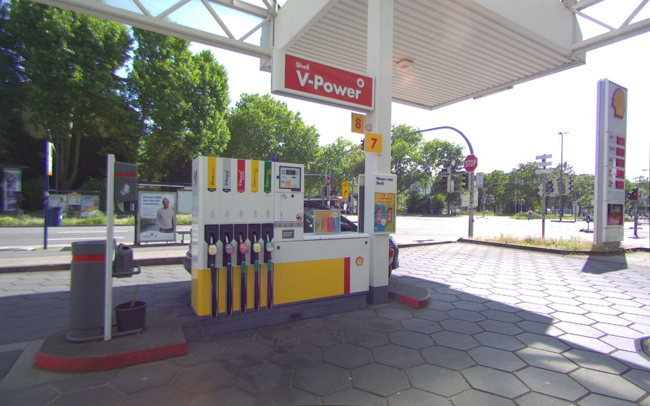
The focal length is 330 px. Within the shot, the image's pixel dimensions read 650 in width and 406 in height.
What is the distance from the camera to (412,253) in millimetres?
10531

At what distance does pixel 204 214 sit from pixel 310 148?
5523 cm

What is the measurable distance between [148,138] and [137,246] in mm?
32281

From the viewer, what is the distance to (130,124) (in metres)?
31.8

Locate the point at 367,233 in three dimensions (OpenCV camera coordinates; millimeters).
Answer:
(616, 411, 5093)

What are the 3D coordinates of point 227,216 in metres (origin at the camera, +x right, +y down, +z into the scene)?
(-1.12, 0.12, 3.75)

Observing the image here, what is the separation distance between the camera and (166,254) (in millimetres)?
8875

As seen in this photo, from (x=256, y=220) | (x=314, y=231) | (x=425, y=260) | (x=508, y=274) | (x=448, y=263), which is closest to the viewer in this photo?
(x=256, y=220)

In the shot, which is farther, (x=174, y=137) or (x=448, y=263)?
(x=174, y=137)

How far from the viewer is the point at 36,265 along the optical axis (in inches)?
284

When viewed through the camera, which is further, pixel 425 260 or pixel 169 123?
pixel 169 123

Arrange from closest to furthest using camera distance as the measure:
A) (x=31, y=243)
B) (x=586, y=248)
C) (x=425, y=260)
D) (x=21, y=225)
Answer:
(x=425, y=260)
(x=586, y=248)
(x=31, y=243)
(x=21, y=225)

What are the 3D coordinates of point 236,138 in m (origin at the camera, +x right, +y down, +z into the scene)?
(-14.79, -10.50, 54.35)

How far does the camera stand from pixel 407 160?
66684 millimetres

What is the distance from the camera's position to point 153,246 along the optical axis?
11537 millimetres

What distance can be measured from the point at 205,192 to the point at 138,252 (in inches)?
311

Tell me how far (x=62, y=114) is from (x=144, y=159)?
8.04m

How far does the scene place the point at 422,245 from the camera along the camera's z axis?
1249 centimetres

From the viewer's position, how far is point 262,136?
52.1 m

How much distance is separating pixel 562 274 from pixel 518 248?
15.3 feet

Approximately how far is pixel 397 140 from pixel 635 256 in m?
57.6

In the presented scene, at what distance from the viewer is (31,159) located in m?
36.9

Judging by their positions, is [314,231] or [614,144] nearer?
[314,231]
